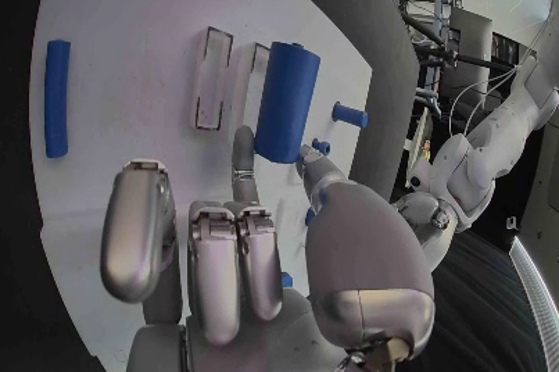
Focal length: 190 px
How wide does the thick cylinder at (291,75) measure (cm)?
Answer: 3
